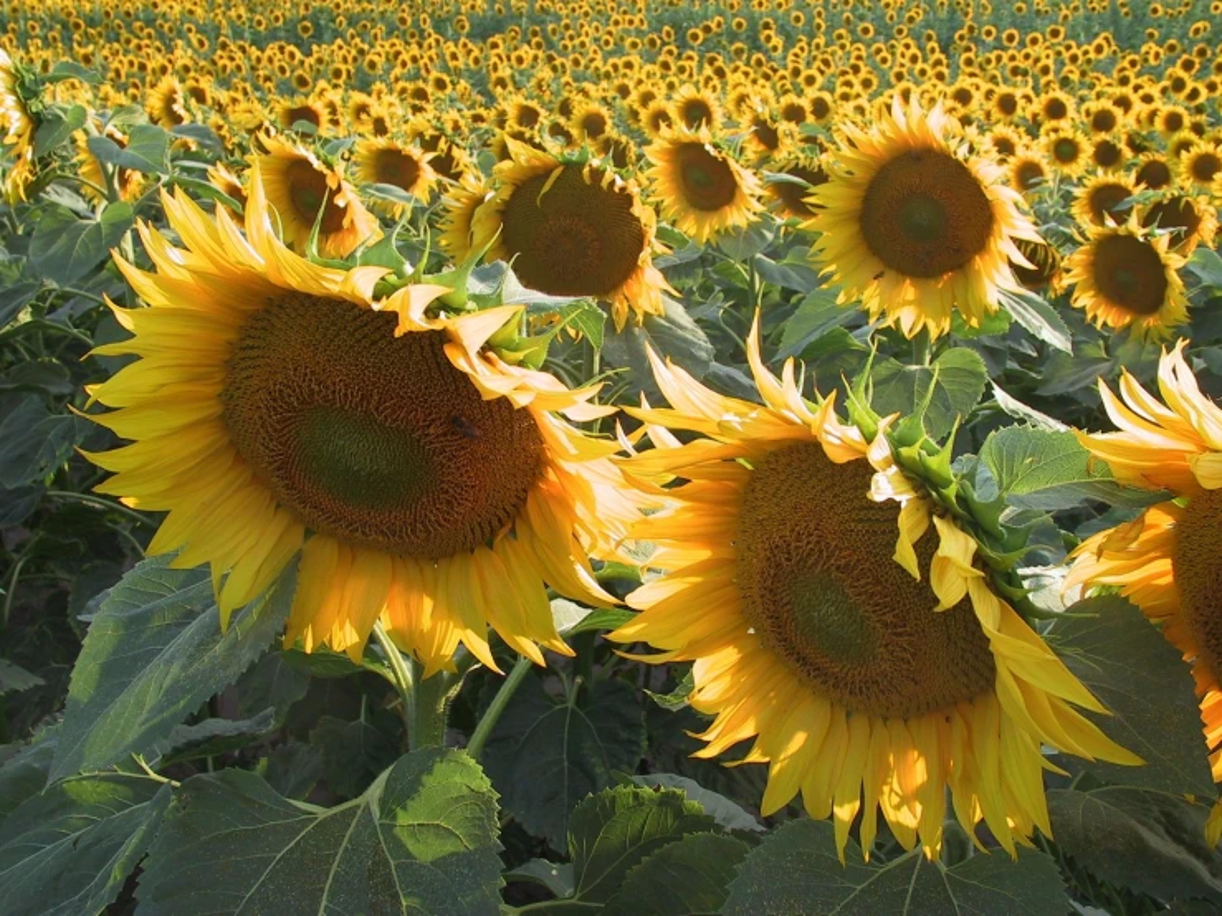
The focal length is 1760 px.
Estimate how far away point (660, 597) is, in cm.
84.0
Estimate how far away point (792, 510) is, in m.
0.782
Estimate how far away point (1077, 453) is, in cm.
77.1
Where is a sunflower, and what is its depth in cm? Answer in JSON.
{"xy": [348, 445], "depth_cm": 82.4}
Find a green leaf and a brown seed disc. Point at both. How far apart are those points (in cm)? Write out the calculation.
Green leaf: at (887, 887), depth ~ 80.4 cm
Brown seed disc: at (374, 430), depth ~ 82.0 cm
Difference across the image ~ 31.6 cm
Depth difference = 82.0 - 80.4 = 1.6 cm
Straight-line distance = sqrt(difference across the image**2 + depth difference**2) = sqrt(31.6**2 + 1.6**2) = 31.6 cm
